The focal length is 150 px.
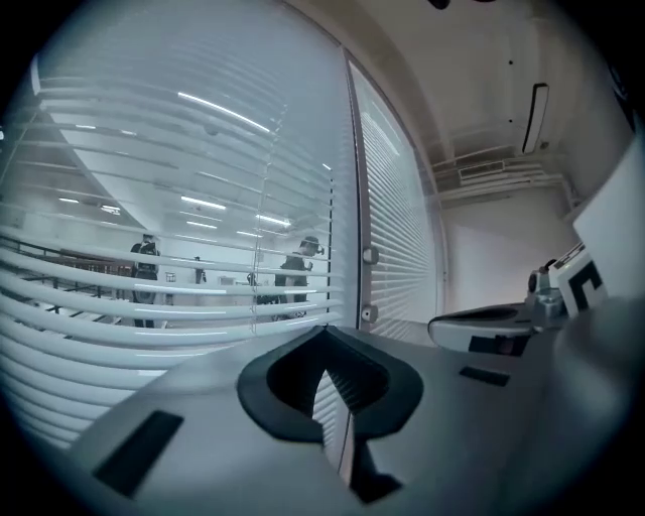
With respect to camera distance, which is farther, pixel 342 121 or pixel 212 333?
pixel 342 121

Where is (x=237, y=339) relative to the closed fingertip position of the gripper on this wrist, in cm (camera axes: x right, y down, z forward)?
(-9.3, 2.9, 1.9)

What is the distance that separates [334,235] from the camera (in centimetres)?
23.8

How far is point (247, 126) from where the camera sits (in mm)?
147

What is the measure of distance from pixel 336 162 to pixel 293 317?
269 mm

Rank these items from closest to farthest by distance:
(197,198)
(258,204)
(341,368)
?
(341,368), (197,198), (258,204)

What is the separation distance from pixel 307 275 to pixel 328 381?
0.16m

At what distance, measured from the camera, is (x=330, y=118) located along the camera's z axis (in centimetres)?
25.8

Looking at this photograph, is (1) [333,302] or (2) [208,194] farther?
(1) [333,302]

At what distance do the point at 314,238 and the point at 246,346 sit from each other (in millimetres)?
159

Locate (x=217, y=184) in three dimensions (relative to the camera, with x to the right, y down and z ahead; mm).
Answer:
(-108, -73, 129)

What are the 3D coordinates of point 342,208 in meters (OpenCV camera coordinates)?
(0.033, -0.084, 0.255)

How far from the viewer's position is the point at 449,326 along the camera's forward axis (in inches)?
4.17

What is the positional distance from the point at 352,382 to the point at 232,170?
0.710 ft

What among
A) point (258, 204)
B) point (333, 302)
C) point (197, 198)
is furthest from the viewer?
point (333, 302)

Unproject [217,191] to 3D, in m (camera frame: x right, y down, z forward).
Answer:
(-0.107, -0.066, 0.129)

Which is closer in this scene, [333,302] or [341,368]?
[341,368]

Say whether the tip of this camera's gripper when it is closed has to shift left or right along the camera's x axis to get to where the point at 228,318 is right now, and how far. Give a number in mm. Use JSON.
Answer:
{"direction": "left", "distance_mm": 99}

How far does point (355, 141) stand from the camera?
29.6 cm

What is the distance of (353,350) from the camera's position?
7.4cm

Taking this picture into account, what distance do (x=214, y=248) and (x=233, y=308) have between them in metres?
0.06

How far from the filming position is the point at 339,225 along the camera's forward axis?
24.7 cm

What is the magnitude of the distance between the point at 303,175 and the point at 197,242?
164 millimetres

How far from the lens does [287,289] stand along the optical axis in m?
0.18

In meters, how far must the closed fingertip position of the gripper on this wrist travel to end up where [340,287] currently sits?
0.13

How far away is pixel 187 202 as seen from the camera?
0.11 metres

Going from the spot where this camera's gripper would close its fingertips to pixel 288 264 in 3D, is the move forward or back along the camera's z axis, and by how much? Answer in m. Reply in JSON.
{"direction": "forward", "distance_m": 0.074}
